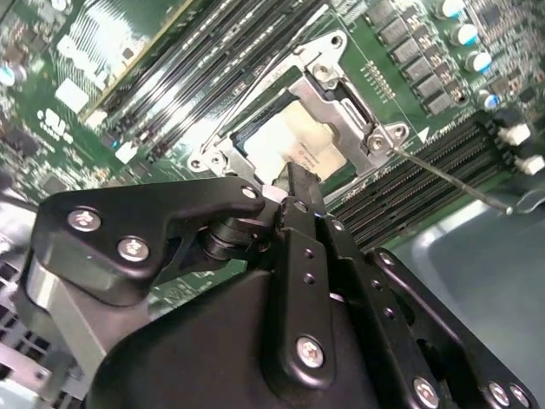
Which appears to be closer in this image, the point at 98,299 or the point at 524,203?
the point at 98,299

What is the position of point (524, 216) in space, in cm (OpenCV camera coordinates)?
(13.0, 0.6, 17.5)

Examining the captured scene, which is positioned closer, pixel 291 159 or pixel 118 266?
pixel 118 266

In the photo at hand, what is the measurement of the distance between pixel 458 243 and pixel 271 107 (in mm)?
129

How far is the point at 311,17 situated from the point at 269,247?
11.0cm

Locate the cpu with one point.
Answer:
[274,139]

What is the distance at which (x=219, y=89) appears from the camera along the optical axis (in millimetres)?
169

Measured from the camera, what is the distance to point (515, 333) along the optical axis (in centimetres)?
14.0

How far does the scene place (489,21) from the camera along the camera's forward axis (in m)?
0.153

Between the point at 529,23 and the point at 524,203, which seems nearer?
the point at 529,23

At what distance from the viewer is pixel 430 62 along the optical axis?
16.1 centimetres

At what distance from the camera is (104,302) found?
0.067 m

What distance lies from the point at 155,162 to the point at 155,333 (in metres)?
0.145

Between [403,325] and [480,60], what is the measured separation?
0.438ft

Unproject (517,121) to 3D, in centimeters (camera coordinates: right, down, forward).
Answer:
(11.4, -3.9, 15.8)

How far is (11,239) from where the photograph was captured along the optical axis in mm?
235

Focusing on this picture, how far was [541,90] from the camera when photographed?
0.549 feet

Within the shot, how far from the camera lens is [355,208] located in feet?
0.657
